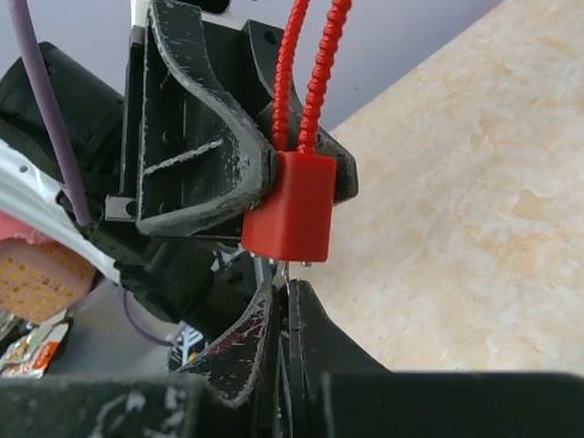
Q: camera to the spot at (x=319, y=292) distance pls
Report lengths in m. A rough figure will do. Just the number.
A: 0.48
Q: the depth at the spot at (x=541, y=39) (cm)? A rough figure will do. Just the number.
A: 51
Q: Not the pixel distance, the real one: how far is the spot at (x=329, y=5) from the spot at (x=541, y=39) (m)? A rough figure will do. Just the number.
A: 0.28
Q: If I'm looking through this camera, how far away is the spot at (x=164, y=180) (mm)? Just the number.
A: 187
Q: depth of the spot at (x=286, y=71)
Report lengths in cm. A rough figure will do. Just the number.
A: 15
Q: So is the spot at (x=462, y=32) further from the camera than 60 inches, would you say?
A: no
